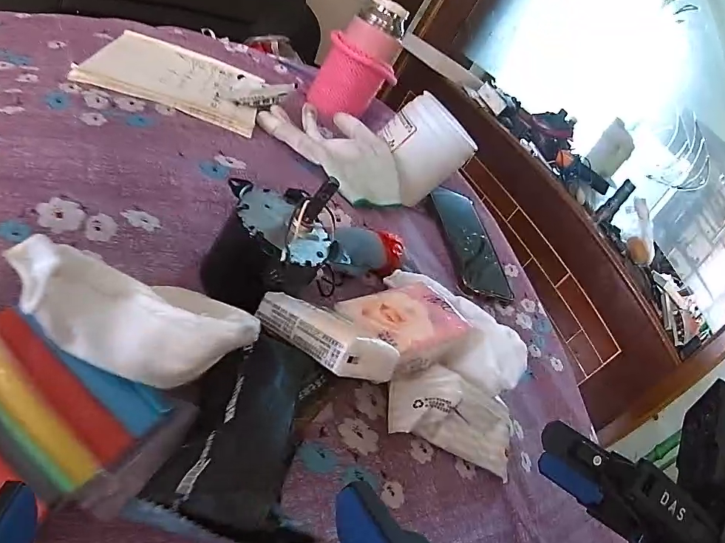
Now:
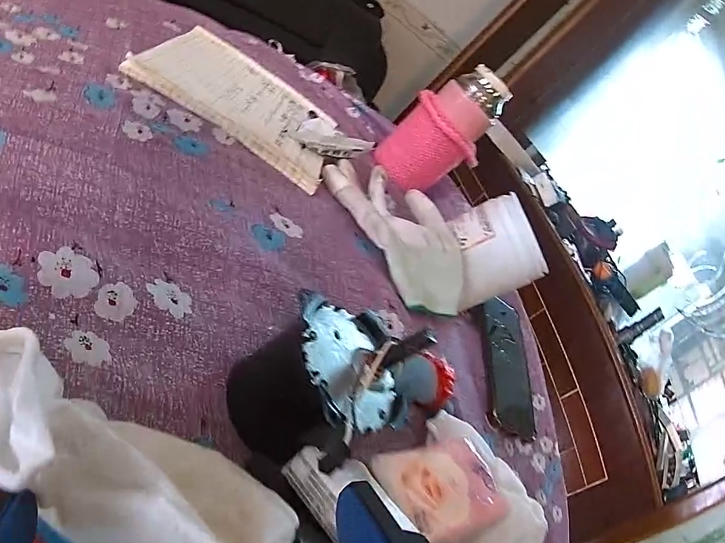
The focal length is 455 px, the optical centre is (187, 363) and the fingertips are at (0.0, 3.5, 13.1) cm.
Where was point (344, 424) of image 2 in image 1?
[280, 255]
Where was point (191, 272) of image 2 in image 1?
[155, 203]
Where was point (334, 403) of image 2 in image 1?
[271, 244]
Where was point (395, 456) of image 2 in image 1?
[354, 300]
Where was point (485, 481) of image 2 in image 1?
[444, 308]
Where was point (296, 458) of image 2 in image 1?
[261, 303]
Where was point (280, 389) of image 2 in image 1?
[233, 254]
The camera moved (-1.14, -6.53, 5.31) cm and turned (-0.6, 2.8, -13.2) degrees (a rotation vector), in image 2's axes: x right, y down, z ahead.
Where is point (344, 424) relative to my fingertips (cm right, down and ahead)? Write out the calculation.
Same point in image 1: (280, 255)
Lens distortion: small
Corrected for the turn = (280, 255) rotated by (0.6, -2.8, 13.2) degrees = (280, 272)
Shift in y = 272 - 424 = -152 px
Pixels from centre = 272 - 363 = -91 px
Depth = (focal length * move down - pixels from centre * move ahead) / shift = (455 * (-6.53) - (-91) * 5.31) / (-152) = (-2971.15 - (-483.21)) / (-152) = -2487.94 / (-152) = 16.4 cm
Right of the camera ~ 5.9 cm
Down from the camera ~ 2.3 cm
From the fingertips = (right, down, depth) - fingertips = (5.9, 2.3, 16.4) - (0.0, 3.5, 13.1) = (5.9, -1.2, 3.3) cm
Between the fingers? no
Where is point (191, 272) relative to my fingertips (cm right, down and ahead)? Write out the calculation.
Same point in image 1: (155, 203)
Lens distortion: too large to triangulate
Depth by eye ~ 22.9 cm
Right of the camera = (x - centre x) * depth / focal length = (191 - 187) * 22.9 / 455 = 0.2 cm
Down from the camera = (y - centre y) * depth / focal length = (272 - 363) * 22.9 / 455 = -4.6 cm
From the fingertips = (right, down, depth) - fingertips = (0.2, -4.6, 22.9) - (0.0, 3.5, 13.1) = (0.2, -8.1, 9.8) cm
Between the fingers? no
